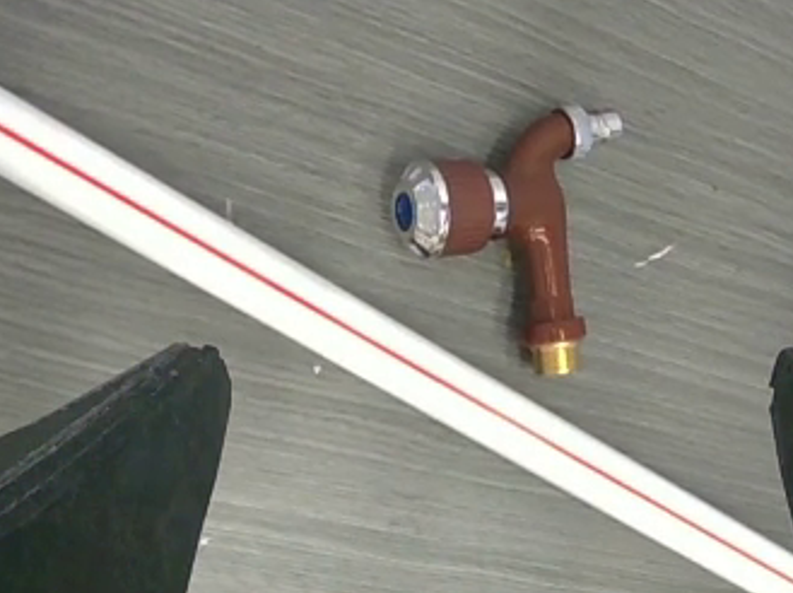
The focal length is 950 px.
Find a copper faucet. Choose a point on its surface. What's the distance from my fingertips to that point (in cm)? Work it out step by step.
Where the fingertips would meet: at (496, 364), depth: about 14.9 cm
Copper faucet: at (454, 206), depth: about 35.1 cm
Ahead = object depth - fingertip depth = 35.1 - 14.9 = 20.2 cm
Right of the fingertips: about -2.0 cm
Down from the fingertips: about -3.4 cm
Distance = sqrt(ahead^2 + right^2 + down^2) = sqrt(20.2^2 + (-2.0)^2 + (-3.4)^2) = 20.6 cm
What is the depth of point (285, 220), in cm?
36.0
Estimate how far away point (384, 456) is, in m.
0.371
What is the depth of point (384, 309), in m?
0.375
